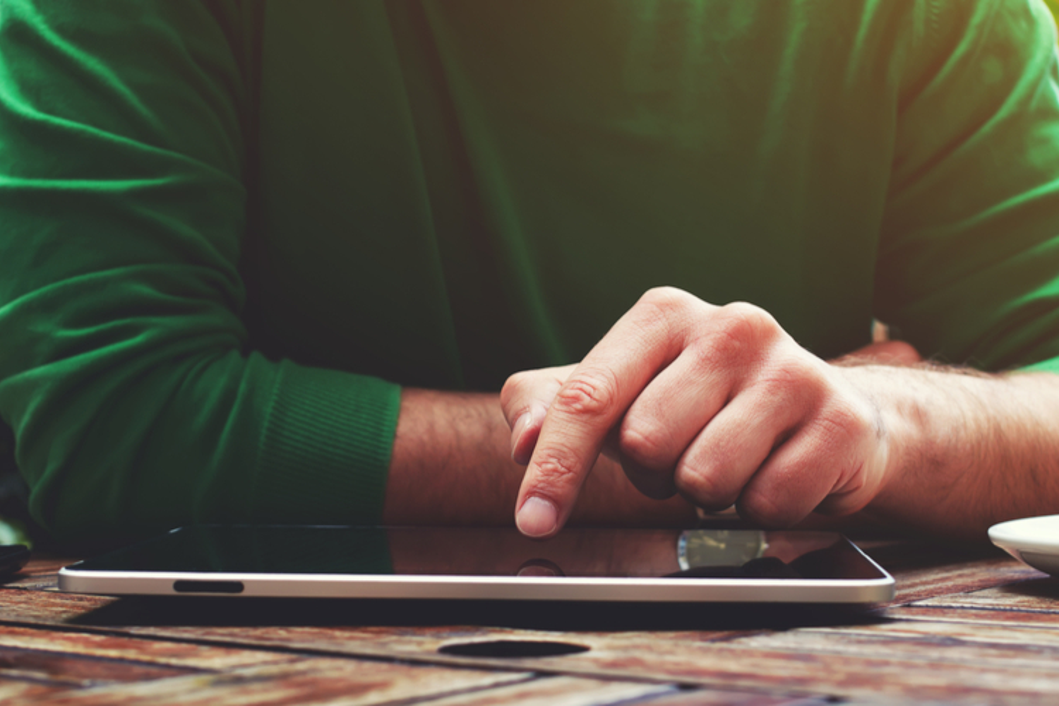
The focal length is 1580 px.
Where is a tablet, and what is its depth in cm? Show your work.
Position in the image: (492, 565)
Edges: (60, 571), (878, 565)
Span in pixels = √((878 - 60)² + (571 - 565)²) = 818 px
Actual span ≈ 24.7 cm
Depth = focal length × actual span / span in pixels = 1580 × 24.7 / 818 = 47.7 cm
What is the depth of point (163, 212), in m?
0.735
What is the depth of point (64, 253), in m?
0.715
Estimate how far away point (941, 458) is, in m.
0.664
